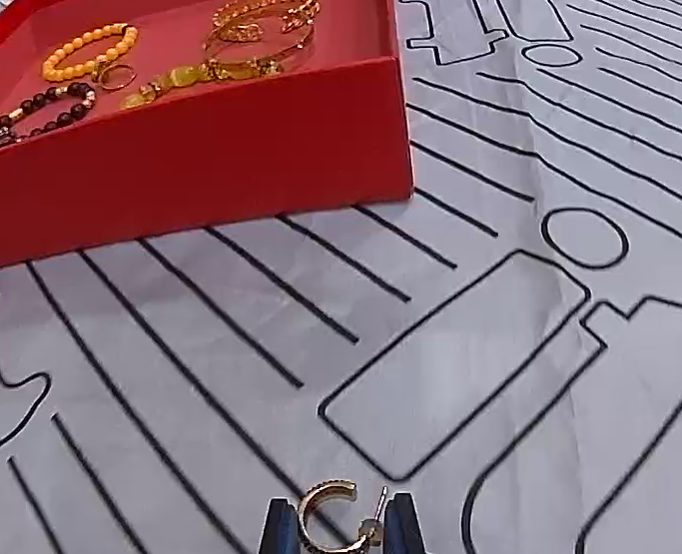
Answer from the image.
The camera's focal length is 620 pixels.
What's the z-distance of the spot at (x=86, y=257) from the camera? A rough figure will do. The estimated depth of the spot at (x=86, y=257) from the camera is 21 cm.
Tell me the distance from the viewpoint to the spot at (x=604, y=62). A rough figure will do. The distance between the lens and the spot at (x=604, y=62) is 24 cm.
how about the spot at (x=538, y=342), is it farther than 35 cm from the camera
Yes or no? No.
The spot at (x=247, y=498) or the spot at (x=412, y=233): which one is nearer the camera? Between the spot at (x=247, y=498) and the spot at (x=412, y=233), the one more in the foreground is the spot at (x=247, y=498).
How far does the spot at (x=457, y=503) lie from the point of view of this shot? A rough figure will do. From the lens, the spot at (x=457, y=503) is about 13 cm away.
